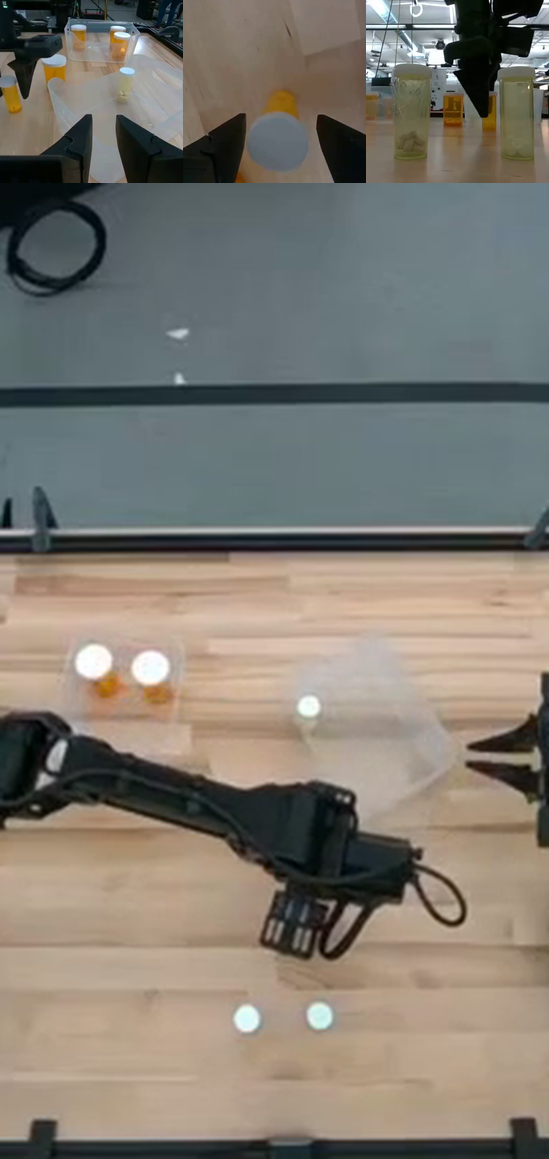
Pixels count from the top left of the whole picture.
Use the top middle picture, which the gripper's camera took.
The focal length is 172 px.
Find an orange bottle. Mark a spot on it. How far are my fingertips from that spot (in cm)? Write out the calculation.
Where the fingertips would meet: at (284, 123), depth ≈ 11.0 cm
Orange bottle: at (276, 136), depth ≈ 7.7 cm
Ahead = object depth − fingertip depth = 7.7 − 11.0 = -3.3 cm
Right of the fingertips ≈ -0.7 cm
Down from the fingertips ≈ 0.0 cm
Total distance = √(ahead² + right² + down²) = √((-3.3)² + (-0.7)² + 0.0²) = 3.4 cm
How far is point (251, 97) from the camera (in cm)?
13.5
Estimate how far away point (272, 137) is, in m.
0.08
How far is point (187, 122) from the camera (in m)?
0.14
